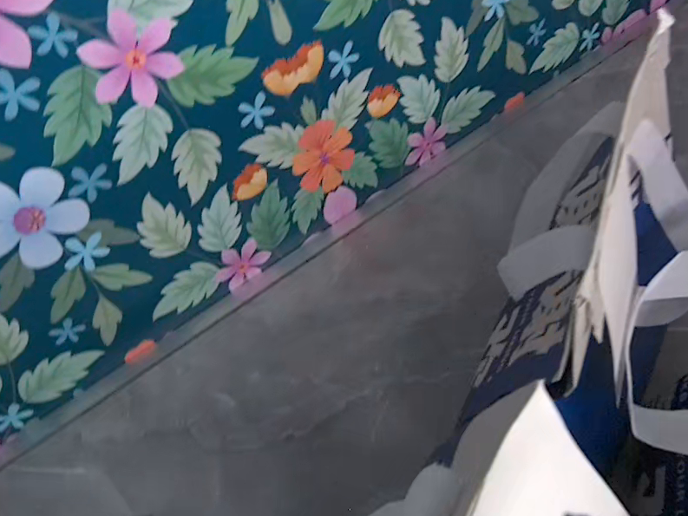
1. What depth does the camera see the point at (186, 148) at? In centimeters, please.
approximately 52 cm
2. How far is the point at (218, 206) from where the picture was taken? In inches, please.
approximately 23 in
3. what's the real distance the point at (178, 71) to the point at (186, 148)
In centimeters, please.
approximately 7 cm
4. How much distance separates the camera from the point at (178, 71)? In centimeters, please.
approximately 48 cm
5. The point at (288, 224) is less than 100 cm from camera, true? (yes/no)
yes
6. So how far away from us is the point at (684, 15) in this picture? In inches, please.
approximately 29 in
